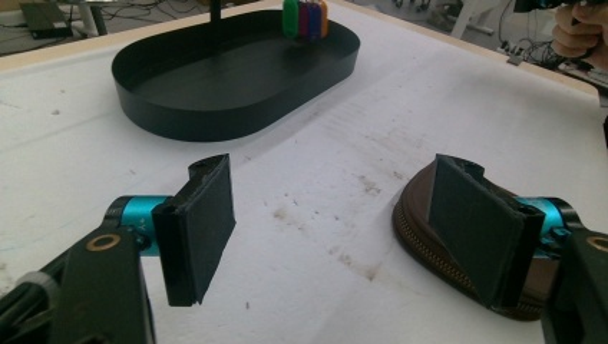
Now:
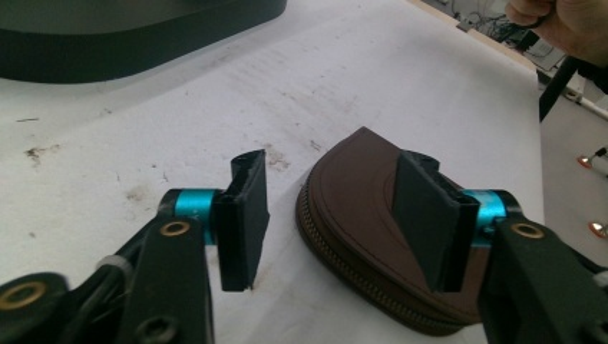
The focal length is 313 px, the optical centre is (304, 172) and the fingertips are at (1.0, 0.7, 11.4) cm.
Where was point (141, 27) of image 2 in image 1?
[266, 99]
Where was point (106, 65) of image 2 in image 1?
[244, 126]
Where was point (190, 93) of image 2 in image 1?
[298, 142]
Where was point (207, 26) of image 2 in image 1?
[303, 91]
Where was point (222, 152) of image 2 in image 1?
[330, 183]
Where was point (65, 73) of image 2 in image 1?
[219, 134]
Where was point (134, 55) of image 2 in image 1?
[260, 117]
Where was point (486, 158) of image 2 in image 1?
[551, 179]
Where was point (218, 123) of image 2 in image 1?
[323, 162]
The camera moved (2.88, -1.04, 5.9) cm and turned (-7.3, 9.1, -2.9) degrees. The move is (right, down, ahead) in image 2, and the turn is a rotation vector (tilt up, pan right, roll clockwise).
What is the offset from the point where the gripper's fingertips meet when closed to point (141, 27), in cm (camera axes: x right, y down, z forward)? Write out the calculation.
Match in image 1: (266, 99)
Lens distortion: small
Corrected for the turn = (266, 99) rotated by (7.3, -9.1, 2.9) degrees = (217, 49)
Shift in x = 217 − 141 = 76 px
Pixels from centre = 217 − 304 = -87 px
Depth = (focal length × move right − pixels from centre × move ahead) / shift = (313 × 2.88 − (-87) × 5.9) / 76 = (901.44 − (-513.3)) / 76 = 1414.74 / 76 = 18.6 cm
Right of the camera = (x − centre x) × depth / focal length = (141 − 304) × 18.6 / 313 = -9.7 cm
Down from the camera = (y − centre y) × depth / focal length = (27 − 172) × 18.6 / 313 = -8.6 cm
Offset = (right, down, depth) − fingertips = (-9.7, -8.6, 18.6) − (1.0, 0.7, 11.4) = (-10.7, -9.3, 7.2) cm
Between the fingers? no
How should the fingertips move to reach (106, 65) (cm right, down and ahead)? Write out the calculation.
Match in image 1: (244, 126)
Lens distortion: small
Corrected for the turn = (244, 126) rotated by (7.3, -9.1, 2.9) degrees = (191, 77)
Shift in x = 191 − 106 = 85 px
Pixels from centre = 191 − 304 = -113 px
Depth = (focal length × move right − pixels from centre × move ahead) / shift = (313 × 2.88 − (-113) × 5.9) / 85 = (901.44 − (-666.7)) / 85 = 1568.14 / 85 = 18.4 cm
Right of the camera = (x − centre x) × depth / focal length = (106 − 304) × 18.4 / 313 = -11.6 cm
Down from the camera = (y − centre y) × depth / focal length = (65 − 172) × 18.4 / 313 = -6.3 cm
Offset = (right, down, depth) − fingertips = (-11.6, -6.3, 18.4) − (1.0, 0.7, 11.4) = (-12.6, -7.0, 7.0) cm
Between the fingers? no
